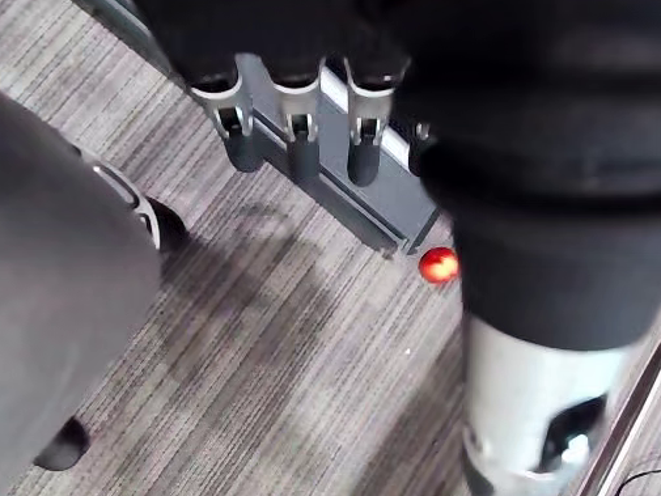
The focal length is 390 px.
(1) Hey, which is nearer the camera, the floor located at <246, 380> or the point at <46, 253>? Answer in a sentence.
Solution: The nearer to the camera, of the floor located at <246, 380> and the point at <46, 253>, is the point at <46, 253>.
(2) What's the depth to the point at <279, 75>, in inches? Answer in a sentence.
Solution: The point at <279, 75> sits 5.0 inches from the camera.
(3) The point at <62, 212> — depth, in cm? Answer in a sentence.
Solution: Relative to the camera, the point at <62, 212> sits at a depth of 13.9 centimetres.
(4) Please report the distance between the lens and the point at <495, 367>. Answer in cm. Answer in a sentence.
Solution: Measured from the camera, the point at <495, 367> is 9.7 centimetres away.
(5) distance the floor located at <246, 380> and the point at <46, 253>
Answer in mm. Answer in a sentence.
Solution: The vector from the floor located at <246, 380> to the point at <46, 253> has a length of 477 millimetres.
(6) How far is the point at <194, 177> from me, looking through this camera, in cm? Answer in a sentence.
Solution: Looking through the camera, the point at <194, 177> is about 56.0 centimetres away.
